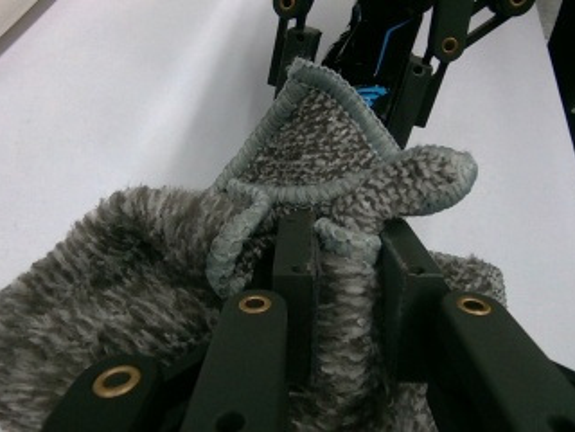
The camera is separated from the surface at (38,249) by 16.1 cm.
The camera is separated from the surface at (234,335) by 6.3 cm.
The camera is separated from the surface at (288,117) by 13.0 cm.
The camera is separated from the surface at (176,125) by 19.7 cm.
